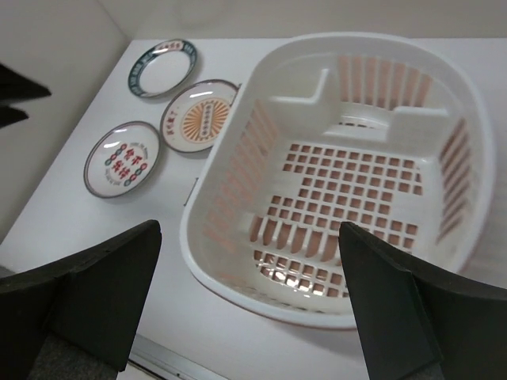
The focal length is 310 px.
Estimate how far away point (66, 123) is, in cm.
82.5
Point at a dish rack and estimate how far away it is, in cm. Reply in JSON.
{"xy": [361, 128], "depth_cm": 53.0}
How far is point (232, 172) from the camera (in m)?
0.470
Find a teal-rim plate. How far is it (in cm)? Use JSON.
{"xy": [168, 63], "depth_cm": 82.9}
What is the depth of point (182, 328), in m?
0.504
